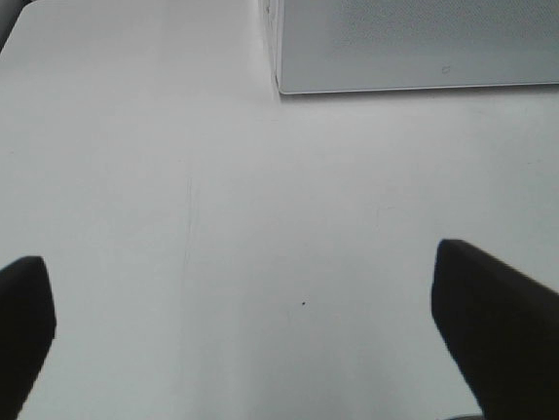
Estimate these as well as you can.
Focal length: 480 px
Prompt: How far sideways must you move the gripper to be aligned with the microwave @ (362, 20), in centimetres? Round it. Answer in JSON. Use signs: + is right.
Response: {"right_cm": 12}

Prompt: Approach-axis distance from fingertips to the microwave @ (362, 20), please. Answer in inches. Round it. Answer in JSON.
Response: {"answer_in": 15}

